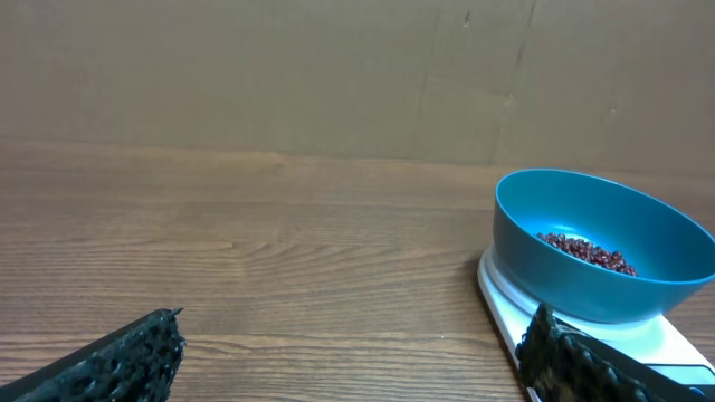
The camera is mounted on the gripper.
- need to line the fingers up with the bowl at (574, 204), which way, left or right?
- right
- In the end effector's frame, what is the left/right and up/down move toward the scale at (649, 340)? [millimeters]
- 238 mm right, 158 mm down
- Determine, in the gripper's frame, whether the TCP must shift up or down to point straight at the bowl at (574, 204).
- down
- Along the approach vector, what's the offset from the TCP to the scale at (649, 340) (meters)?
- 0.144 m
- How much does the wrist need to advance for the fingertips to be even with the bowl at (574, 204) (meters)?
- 0.268 m
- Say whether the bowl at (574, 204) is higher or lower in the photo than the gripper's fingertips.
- higher
